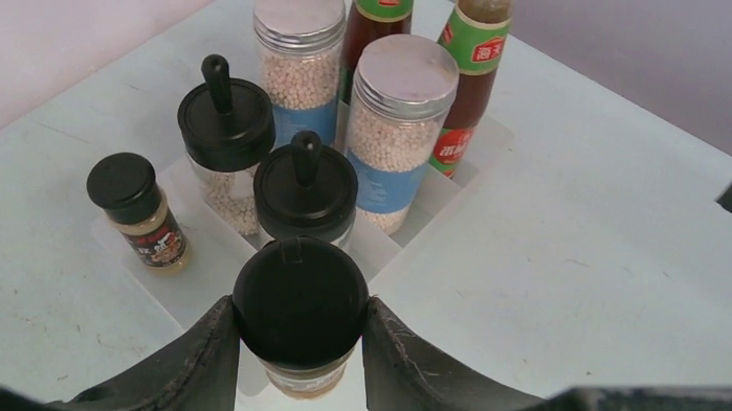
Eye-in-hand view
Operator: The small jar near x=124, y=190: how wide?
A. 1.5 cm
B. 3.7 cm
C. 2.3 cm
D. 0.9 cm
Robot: B.
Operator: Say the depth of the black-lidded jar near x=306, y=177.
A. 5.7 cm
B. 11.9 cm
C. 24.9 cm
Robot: C.
